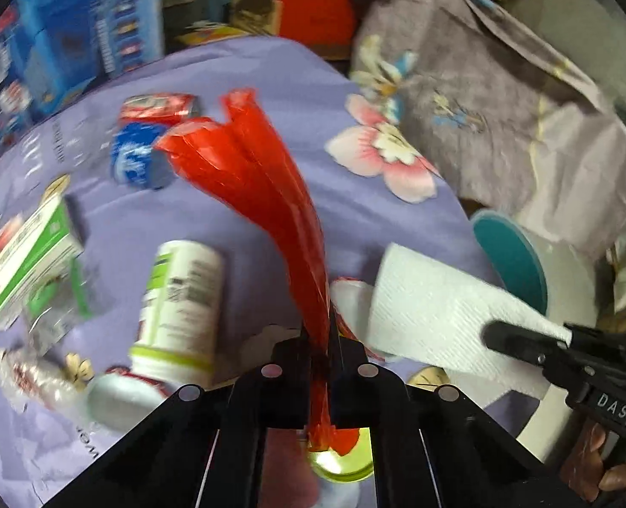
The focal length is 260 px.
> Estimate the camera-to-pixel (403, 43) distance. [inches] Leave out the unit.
14.0
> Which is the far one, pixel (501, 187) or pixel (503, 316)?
pixel (501, 187)
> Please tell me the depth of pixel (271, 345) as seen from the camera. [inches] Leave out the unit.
6.9
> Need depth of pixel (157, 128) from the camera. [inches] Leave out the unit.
7.3
